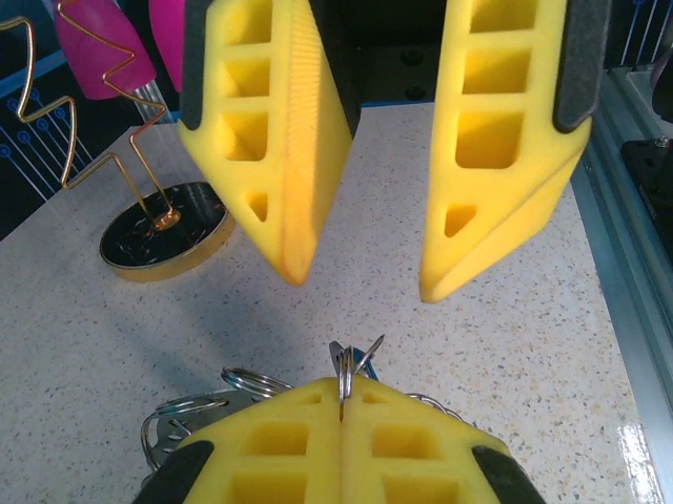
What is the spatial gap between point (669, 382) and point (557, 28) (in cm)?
28.8

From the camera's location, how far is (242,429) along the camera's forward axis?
69 millimetres

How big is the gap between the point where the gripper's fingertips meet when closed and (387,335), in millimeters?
238

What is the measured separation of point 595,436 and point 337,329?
18.9 centimetres

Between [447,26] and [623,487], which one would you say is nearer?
[447,26]

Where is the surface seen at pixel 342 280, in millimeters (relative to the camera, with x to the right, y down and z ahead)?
(5, 27, 378)

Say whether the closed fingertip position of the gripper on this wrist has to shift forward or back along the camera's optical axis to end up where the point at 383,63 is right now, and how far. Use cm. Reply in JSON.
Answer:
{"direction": "forward", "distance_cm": 3.3}

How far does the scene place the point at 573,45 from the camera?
66mm

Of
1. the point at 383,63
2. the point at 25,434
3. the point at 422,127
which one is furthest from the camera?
the point at 422,127

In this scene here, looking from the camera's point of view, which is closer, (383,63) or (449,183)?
(449,183)

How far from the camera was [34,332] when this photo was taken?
404 millimetres

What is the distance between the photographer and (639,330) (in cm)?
28.9

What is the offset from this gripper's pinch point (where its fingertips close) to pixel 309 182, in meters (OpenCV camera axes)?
(-0.007, -0.050, 0.001)

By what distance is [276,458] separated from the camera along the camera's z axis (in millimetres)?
62

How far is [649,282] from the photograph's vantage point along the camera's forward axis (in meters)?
0.315

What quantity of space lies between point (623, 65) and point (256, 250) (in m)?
0.571

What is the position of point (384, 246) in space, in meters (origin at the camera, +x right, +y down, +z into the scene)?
(0.047, -0.005, 0.401)

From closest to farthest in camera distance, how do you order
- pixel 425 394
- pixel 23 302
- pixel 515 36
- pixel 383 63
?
1. pixel 515 36
2. pixel 383 63
3. pixel 425 394
4. pixel 23 302

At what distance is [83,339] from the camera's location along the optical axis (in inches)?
15.14

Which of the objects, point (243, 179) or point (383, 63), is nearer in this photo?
point (243, 179)

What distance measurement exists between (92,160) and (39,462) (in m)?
0.528

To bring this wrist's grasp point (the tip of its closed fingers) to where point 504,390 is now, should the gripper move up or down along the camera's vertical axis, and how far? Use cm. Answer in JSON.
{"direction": "down", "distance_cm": 6.0}

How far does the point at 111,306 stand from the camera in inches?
16.19

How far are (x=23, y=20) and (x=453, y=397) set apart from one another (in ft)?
1.426

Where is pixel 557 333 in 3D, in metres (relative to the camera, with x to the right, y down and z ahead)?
(0.162, 0.060, 0.298)

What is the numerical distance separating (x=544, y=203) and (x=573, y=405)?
0.246 meters

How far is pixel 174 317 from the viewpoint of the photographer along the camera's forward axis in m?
0.384
